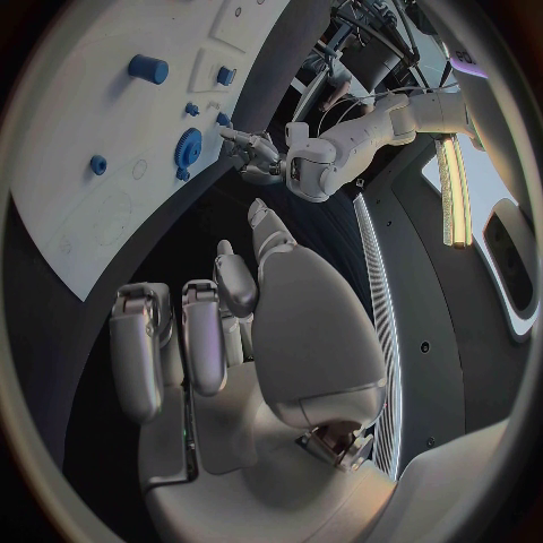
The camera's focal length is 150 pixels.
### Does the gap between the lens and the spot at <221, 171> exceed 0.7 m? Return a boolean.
false

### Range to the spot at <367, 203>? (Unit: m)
2.237 m

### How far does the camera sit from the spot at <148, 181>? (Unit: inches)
6.7 in

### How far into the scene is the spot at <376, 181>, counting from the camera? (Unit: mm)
2182 mm

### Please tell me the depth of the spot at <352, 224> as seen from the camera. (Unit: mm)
1979 mm

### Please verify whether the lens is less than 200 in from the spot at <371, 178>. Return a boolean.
true

